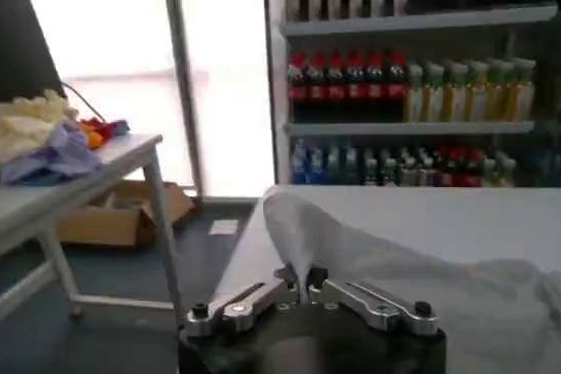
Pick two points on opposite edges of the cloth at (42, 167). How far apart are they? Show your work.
Actual size ≈ 17.4 cm
Opposite edges: (18, 183), (87, 141)
Size in pixels = √((87 - 18)² + (183 - 141)²) = 81 px
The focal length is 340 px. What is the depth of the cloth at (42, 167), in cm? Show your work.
Distance from the camera = focal length · actual size / size in pixels = 340 · 17.4 / 81 = 73.0 cm
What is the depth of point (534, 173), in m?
1.193
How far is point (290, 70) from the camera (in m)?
1.275
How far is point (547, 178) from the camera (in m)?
1.134
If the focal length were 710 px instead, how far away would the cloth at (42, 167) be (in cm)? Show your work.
Distance from the camera = focal length · actual size / size in pixels = 710 · 17.4 / 81 = 152.5 cm
